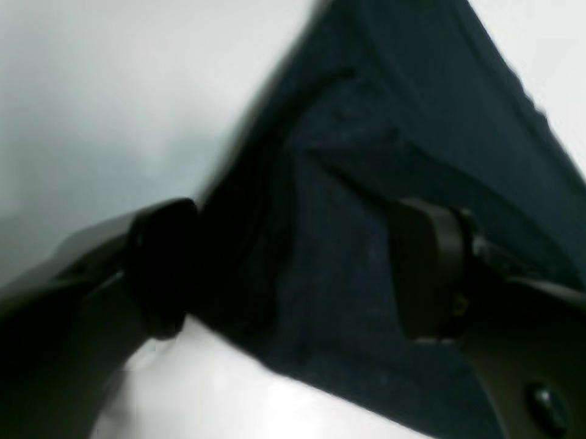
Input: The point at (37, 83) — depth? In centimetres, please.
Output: 10.0 centimetres
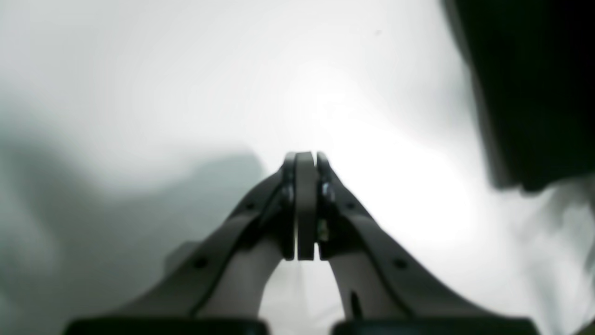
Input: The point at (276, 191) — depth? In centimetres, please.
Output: 9.2 centimetres
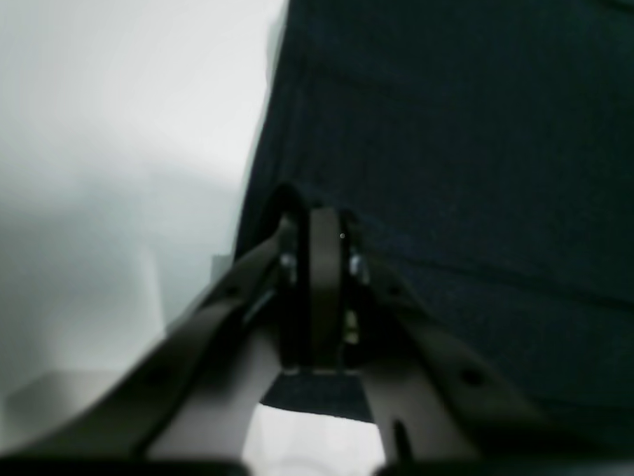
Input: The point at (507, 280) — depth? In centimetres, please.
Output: 18.8 centimetres
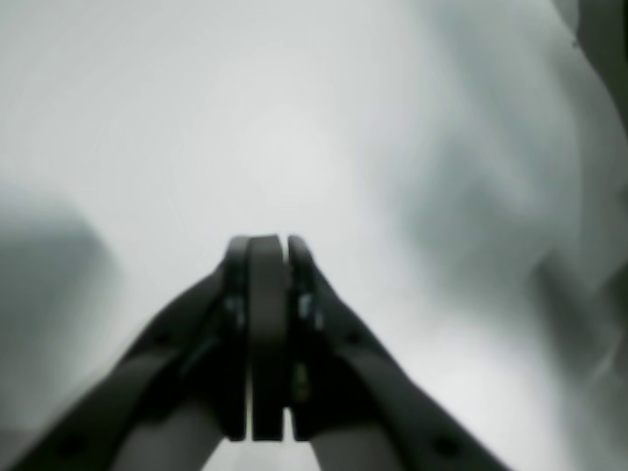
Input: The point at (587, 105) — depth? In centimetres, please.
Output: 21.2 centimetres
